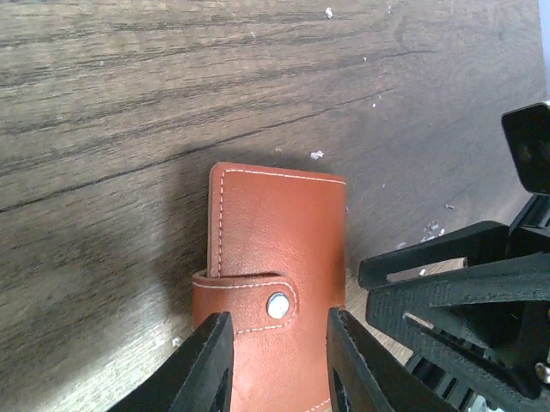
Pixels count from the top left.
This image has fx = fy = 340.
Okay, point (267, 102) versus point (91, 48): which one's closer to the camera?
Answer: point (91, 48)
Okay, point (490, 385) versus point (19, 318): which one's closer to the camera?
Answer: point (19, 318)
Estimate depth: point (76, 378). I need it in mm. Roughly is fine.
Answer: 104 millimeters
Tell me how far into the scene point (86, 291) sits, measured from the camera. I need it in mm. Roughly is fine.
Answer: 106 millimeters
